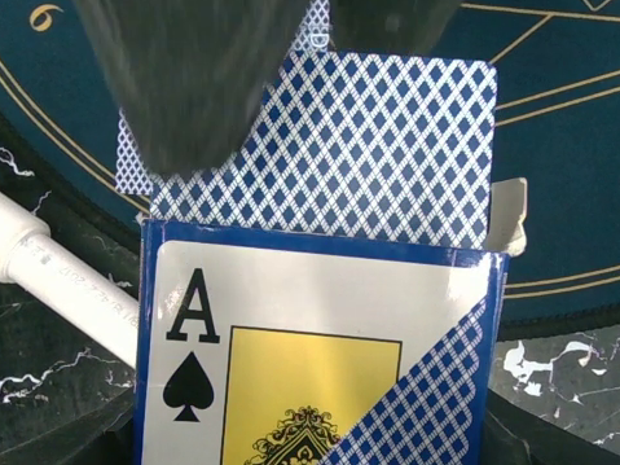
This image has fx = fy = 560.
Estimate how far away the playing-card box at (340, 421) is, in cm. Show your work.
Real span ≈ 6.1 cm
Endpoints: (137, 412), (479, 428)
Apparent span = √((479 − 137)² + (428 − 412)²) = 342 px
Depth = focal length × real span / apparent span = 560 × 6.1 / 342 = 10.0 cm
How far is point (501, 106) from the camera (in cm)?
25.1
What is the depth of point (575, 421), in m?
0.26
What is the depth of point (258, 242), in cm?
10.0
